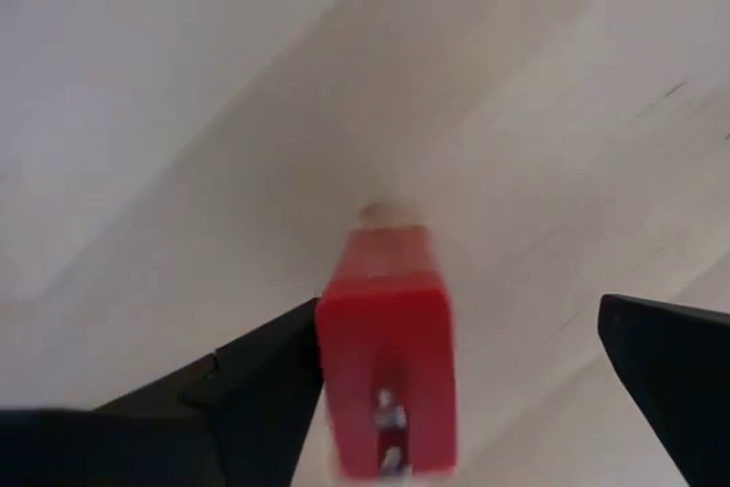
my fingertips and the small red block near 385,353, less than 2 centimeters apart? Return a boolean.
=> false
